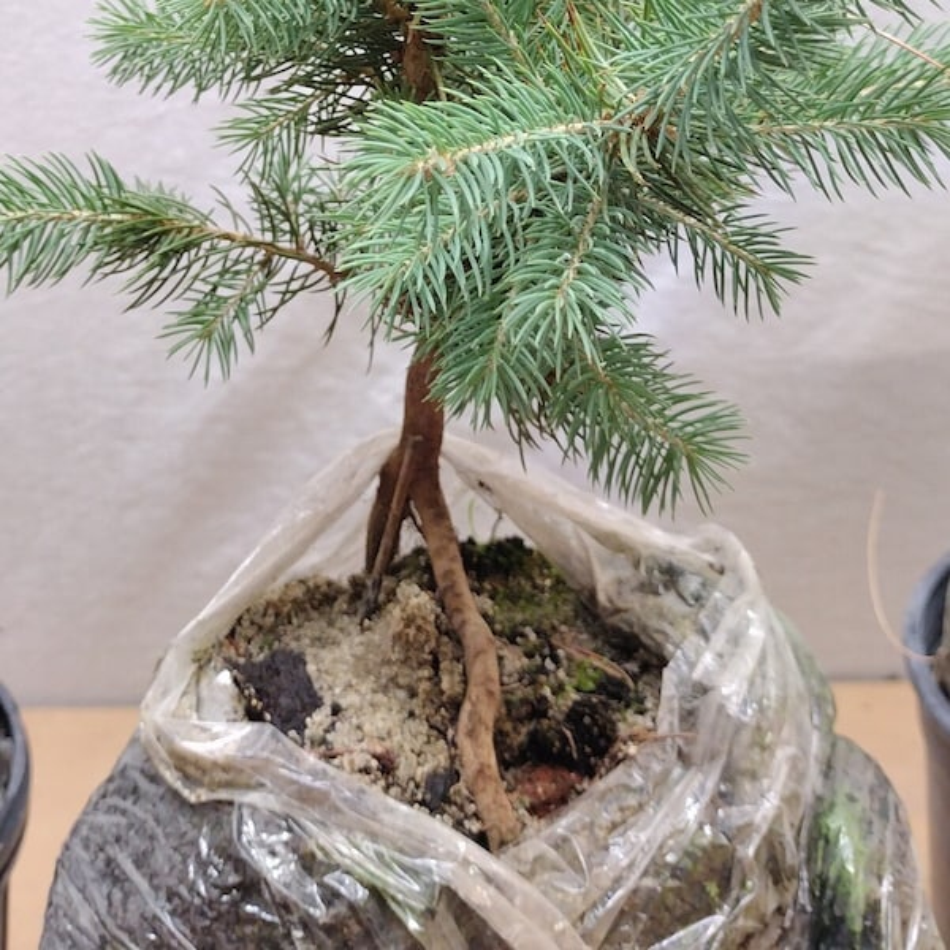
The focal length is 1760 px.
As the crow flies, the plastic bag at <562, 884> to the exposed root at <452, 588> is 7.2 cm.
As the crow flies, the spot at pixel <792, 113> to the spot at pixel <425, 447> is 11.7 cm.
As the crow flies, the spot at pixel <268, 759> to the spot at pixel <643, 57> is 15.3 cm.
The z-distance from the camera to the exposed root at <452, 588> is 38.4 cm.
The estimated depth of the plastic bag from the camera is 34.3 cm.
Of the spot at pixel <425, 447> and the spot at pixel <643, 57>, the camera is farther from the spot at pixel <425, 447>.
